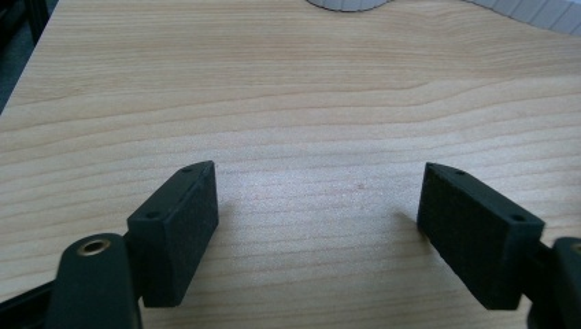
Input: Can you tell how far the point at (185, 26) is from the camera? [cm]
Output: 15.4 centimetres
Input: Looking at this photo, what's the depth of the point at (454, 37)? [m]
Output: 0.153 metres
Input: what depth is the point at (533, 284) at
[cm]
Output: 6.0 centimetres
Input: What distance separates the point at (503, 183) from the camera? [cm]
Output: 11.3 centimetres
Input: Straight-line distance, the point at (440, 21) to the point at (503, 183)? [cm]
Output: 9.6 centimetres
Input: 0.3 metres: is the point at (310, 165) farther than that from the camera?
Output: no
